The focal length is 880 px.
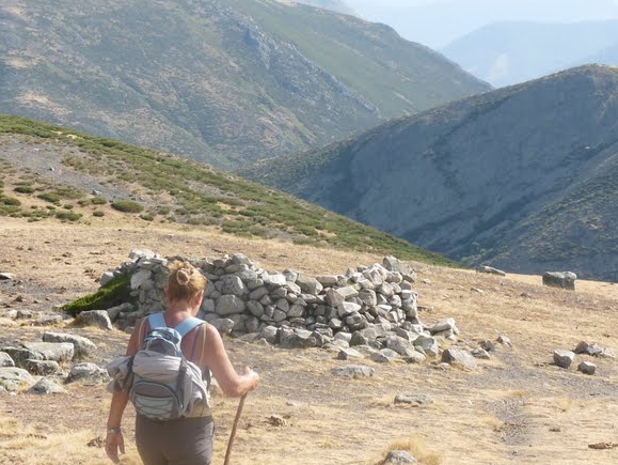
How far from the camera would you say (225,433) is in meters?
13.7

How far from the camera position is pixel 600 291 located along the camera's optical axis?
139 feet

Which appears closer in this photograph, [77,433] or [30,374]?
[77,433]

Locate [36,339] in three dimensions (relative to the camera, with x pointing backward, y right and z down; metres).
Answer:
(-19.51, -6.07, 2.38)

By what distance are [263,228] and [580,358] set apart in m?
22.6

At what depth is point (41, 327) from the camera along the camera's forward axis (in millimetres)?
22111

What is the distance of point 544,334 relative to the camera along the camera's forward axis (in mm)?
28136

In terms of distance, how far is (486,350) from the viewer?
24.8 meters

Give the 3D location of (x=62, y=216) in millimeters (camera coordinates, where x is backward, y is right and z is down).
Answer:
(-42414, -11912, -764)

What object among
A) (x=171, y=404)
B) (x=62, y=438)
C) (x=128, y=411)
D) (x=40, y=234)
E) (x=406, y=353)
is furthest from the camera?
(x=40, y=234)

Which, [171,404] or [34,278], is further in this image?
[34,278]

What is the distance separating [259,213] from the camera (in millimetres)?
50917

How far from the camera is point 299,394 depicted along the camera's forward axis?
58.1 feet

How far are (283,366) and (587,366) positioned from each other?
8.89m

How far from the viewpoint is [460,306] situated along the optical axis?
30906 millimetres

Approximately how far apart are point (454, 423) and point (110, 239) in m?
23.4

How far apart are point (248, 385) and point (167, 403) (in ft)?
2.24

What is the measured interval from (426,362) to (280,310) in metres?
4.02

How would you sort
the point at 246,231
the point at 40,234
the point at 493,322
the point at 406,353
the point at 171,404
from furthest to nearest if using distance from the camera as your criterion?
the point at 246,231
the point at 40,234
the point at 493,322
the point at 406,353
the point at 171,404

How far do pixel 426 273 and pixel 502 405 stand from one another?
1926 centimetres

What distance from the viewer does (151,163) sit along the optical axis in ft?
201

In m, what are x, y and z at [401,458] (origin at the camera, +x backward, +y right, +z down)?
(-13.01, 1.38, 3.34)

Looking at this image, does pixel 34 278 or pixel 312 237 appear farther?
pixel 312 237
